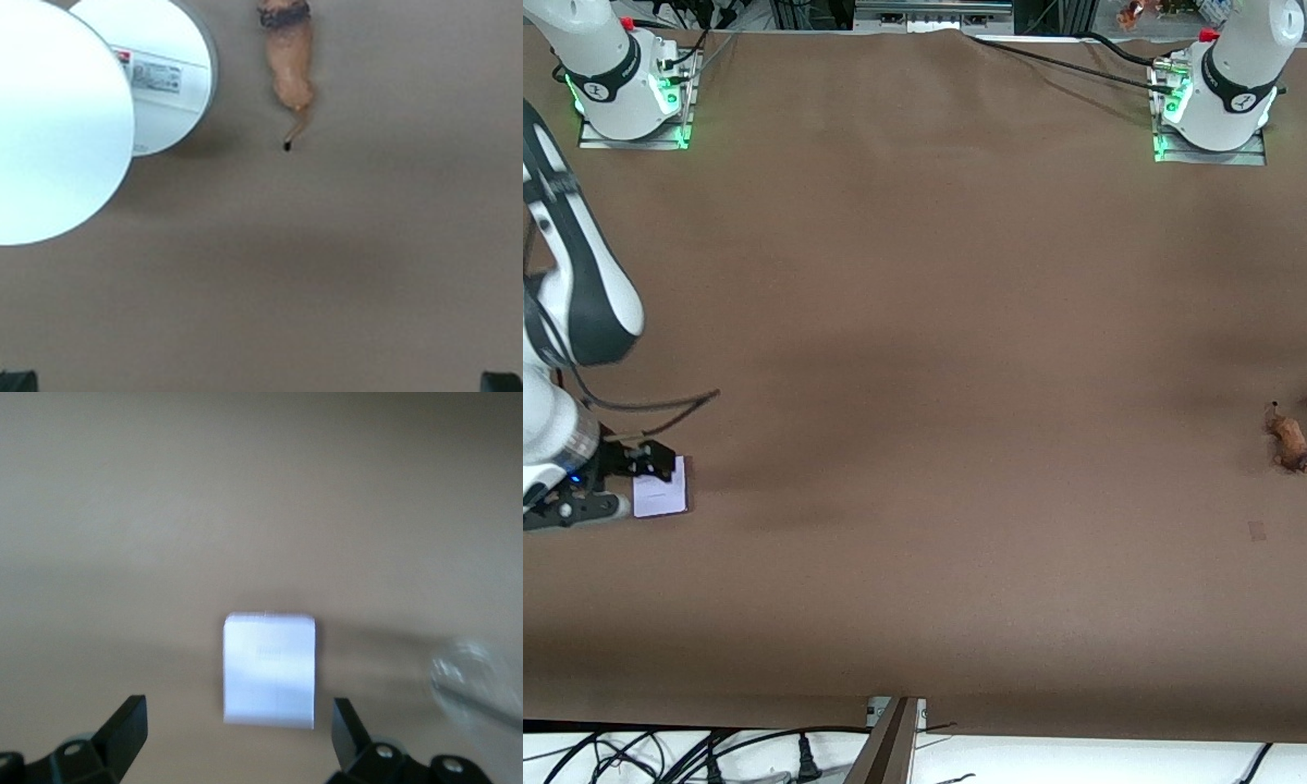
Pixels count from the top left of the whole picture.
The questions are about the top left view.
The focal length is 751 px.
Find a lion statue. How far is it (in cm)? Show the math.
Position in the image: (288, 45)
Endpoints: (266, 63), (312, 55)
Apparent size = sqrt((312 - 266)**2 + (63 - 55)**2) = 47 px
Real size ~ 3.1 cm
Depth = focal length * real size / apparent size = 751 * 3.1 / 47 = 49.5 cm
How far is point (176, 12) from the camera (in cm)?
51.0
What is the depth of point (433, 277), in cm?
57.9
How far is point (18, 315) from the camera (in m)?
0.589
